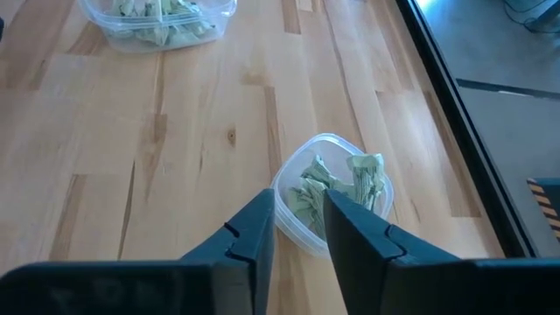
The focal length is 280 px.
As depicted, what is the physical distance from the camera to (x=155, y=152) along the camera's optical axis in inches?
9.77

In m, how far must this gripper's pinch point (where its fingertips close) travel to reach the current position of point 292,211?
0.13

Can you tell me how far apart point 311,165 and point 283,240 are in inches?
2.64

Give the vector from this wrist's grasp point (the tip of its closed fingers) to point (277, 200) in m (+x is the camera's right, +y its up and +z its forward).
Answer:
(-0.011, -0.013, 0.092)

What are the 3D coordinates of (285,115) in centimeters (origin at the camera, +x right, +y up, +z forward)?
(0.8, 4.4, 30.3)

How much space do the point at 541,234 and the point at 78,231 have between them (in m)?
1.92

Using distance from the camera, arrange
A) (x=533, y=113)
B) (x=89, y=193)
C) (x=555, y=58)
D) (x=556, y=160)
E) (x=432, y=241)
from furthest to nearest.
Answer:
(x=555, y=58)
(x=533, y=113)
(x=556, y=160)
(x=432, y=241)
(x=89, y=193)

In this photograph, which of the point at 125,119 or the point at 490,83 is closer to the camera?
the point at 125,119

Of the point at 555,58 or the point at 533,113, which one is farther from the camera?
the point at 555,58

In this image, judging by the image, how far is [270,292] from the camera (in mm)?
216

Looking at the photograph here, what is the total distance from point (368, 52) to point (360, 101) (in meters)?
0.10

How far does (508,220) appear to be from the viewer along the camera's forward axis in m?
0.29

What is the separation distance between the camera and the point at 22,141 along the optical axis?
0.23 meters

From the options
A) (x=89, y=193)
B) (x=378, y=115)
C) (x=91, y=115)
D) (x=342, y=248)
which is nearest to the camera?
(x=342, y=248)

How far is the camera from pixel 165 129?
261 mm

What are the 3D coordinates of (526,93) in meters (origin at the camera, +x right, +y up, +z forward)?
(1.776, 0.451, 2.011)

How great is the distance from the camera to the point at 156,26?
0.27 metres

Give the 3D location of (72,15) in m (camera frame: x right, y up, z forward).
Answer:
(-0.218, 0.149, 0.298)

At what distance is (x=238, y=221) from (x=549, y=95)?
2.85 metres

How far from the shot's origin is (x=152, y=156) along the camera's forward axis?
0.808ft

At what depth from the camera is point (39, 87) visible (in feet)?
0.82

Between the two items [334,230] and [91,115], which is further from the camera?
[91,115]

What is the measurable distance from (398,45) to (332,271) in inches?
13.50

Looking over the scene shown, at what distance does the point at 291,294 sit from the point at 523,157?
2.04 m

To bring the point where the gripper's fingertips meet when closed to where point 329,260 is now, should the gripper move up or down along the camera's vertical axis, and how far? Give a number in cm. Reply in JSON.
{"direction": "down", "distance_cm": 6.9}

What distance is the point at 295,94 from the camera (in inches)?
12.59

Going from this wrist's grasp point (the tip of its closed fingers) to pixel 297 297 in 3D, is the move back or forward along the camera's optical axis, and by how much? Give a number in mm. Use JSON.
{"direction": "forward", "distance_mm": 110}
